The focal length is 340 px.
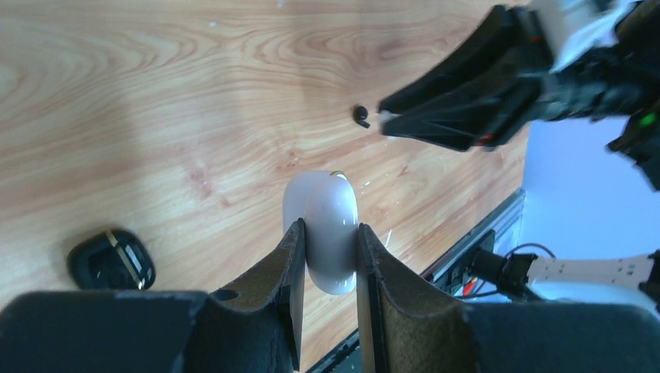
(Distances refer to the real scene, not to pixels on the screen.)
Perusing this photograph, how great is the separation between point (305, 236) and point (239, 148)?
0.174m

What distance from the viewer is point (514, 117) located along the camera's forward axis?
25.1 centimetres

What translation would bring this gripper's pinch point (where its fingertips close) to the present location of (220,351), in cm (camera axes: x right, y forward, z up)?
(-1.3, -10.8, -0.3)

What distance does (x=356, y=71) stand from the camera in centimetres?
36.0

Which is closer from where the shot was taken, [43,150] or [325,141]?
[43,150]

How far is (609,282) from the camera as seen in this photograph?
0.469 metres

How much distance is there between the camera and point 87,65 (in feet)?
0.661

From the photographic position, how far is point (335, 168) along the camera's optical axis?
372 millimetres

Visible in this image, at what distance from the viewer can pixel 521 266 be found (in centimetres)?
63.6

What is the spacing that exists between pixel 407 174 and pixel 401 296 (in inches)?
16.21

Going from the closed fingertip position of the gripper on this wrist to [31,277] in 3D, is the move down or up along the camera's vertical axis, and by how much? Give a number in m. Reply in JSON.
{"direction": "down", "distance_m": 0.037}

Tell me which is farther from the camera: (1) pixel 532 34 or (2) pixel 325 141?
(2) pixel 325 141

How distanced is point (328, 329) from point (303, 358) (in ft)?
0.151

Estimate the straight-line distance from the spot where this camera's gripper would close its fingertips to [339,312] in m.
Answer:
0.327

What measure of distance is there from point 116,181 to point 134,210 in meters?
0.025

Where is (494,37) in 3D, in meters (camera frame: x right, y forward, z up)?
(0.110, 0.232, 0.106)

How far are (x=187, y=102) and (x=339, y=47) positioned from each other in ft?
0.538

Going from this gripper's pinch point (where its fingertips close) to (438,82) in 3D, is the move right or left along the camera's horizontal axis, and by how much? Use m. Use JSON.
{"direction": "right", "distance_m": 0.083}

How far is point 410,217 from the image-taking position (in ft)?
1.675

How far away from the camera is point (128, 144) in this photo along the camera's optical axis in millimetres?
227

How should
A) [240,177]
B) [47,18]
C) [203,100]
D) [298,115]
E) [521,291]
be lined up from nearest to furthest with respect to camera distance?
[47,18] → [203,100] → [240,177] → [298,115] → [521,291]

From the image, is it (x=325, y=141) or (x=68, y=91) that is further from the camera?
(x=325, y=141)

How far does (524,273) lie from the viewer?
0.617 metres

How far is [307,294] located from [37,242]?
255 mm

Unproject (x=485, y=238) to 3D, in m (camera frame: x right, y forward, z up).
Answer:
(0.330, 0.742, -0.109)

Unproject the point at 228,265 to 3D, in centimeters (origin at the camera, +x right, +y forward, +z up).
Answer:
(-9.8, 30.6, -6.9)

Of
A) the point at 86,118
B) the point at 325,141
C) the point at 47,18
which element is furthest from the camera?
the point at 325,141
